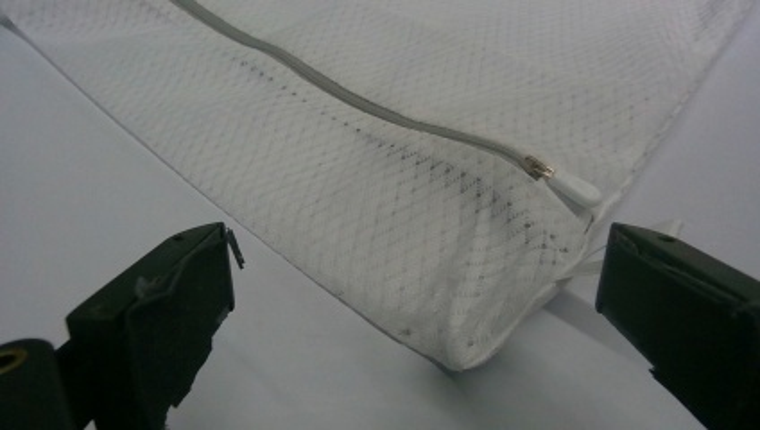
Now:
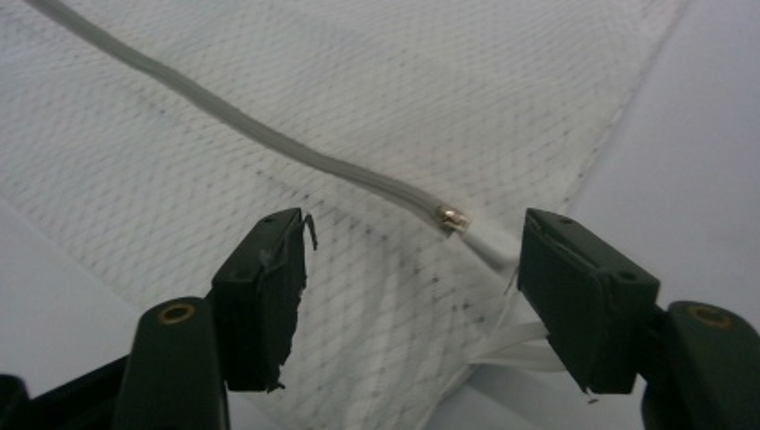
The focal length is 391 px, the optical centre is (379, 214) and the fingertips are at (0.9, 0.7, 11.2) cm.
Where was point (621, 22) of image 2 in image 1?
[676, 41]
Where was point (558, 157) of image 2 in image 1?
[625, 137]
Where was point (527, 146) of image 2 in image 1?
[598, 125]
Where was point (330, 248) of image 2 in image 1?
[428, 186]
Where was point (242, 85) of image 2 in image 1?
[341, 64]
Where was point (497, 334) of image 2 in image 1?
[579, 264]
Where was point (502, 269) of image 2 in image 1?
[582, 212]
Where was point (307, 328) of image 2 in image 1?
[407, 247]
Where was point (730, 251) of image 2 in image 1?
out of view
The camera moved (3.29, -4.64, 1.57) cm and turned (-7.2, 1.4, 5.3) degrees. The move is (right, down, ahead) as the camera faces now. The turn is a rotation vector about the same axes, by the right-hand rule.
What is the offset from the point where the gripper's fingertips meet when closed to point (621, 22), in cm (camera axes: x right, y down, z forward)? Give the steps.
In image 1: (676, 41)
Lens distortion: small
Without the rotation = (676, 41) rotated by (7.2, -1.4, -5.3) degrees = (661, -46)
Disparity in y = -46 - 22 = -68 px
Pixels from centre = -46 - 214 = -260 px
Depth = (focal length * move down - pixels from centre * move ahead) / disparity = (391 * (-4.64) - (-260) * 1.57) / (-68) = (-1814.24 - (-408.2)) / (-68) = -1406.04 / (-68) = 20.7 cm
Right of the camera ≈ 13.0 cm
Down from the camera ≈ -10.3 cm
From the fingertips = (right, down, depth) - fingertips = (13.0, -10.3, 20.7) - (0.9, 0.7, 11.2) = (12.1, -11.0, 9.5) cm
Would the fingertips close on that exact spot? no
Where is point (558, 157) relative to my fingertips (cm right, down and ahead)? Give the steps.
In image 1: (625, 137)
Lens distortion: small
Without the rotation = (625, 137) rotated by (7.2, -1.4, -5.3) degrees = (610, 63)
Disparity in y = 63 - 157 = -94 px
Pixels from centre = 63 - 214 = -151 px
Depth = (focal length * move down - pixels from centre * move ahead) / disparity = (391 * (-4.64) - (-151) * 1.57) / (-94) = (-1814.24 - (-237.07)) / (-94) = -1577.17 / (-94) = 16.8 cm
Right of the camera = (x - centre x) * depth / focal length = (558 - 379) * 16.8 / 391 = 7.7 cm
Down from the camera = (y - centre y) * depth / focal length = (157 - 214) * 16.8 / 391 = -2.4 cm
From the fingertips = (right, down, depth) - fingertips = (7.7, -2.4, 16.8) - (0.9, 0.7, 11.2) = (6.8, -3.1, 5.6) cm
Would the fingertips close on that exact spot? no
